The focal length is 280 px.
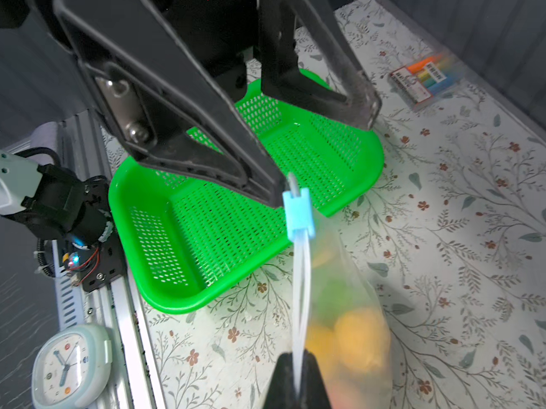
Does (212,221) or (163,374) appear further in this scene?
(212,221)

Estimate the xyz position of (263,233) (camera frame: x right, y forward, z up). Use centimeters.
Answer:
(-1.4, 46.9, -4.6)

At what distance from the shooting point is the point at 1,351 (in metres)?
0.477

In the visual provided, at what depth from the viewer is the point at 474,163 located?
0.452 metres

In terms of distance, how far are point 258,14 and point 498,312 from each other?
442mm

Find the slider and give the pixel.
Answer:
(297, 219)

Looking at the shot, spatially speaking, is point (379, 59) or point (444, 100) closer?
point (444, 100)

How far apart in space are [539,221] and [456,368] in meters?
0.248

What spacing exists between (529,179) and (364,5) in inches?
20.71

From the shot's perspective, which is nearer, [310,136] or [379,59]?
[310,136]

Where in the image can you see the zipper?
(300, 290)

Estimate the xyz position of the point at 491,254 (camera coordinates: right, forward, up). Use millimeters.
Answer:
(324, 387, -69)

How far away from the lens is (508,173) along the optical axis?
433 mm

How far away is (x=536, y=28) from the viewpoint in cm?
42.4

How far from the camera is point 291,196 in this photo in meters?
0.095

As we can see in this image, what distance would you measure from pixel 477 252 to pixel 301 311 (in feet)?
1.406

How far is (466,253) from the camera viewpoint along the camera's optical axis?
396 millimetres

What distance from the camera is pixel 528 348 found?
1.088 feet

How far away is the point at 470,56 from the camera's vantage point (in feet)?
1.816
